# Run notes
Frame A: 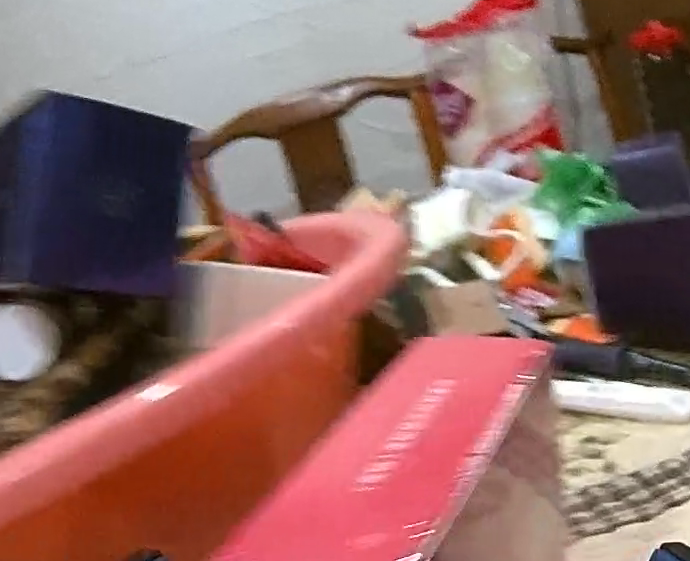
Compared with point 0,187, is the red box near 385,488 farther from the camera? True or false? false
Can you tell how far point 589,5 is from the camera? 162.7cm
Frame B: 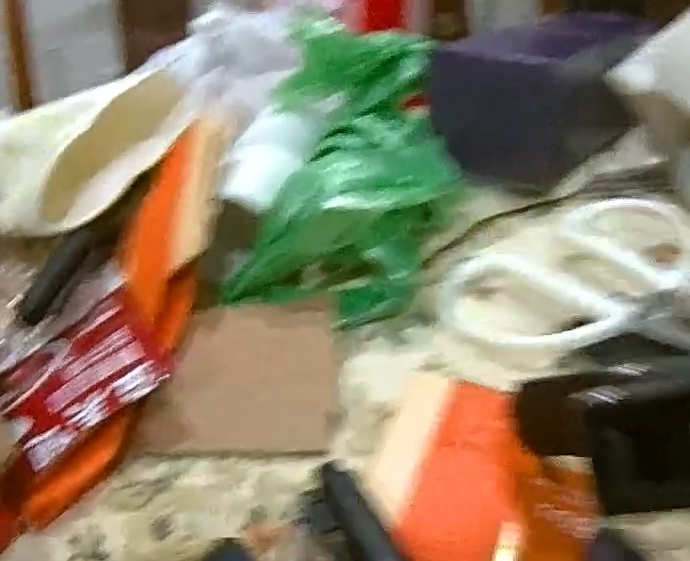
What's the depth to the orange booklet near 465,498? 15.8cm
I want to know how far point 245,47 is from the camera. 38.9cm
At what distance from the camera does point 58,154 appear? 23.7cm
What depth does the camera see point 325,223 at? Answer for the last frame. 23.6cm
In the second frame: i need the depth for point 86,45 122.6cm
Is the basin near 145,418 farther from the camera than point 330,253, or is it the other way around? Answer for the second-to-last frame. point 330,253
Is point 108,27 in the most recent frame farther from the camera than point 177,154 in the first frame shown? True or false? true
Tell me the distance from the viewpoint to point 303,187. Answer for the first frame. 122.4cm
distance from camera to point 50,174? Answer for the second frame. 23.5cm
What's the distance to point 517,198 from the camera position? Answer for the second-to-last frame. 59.5cm
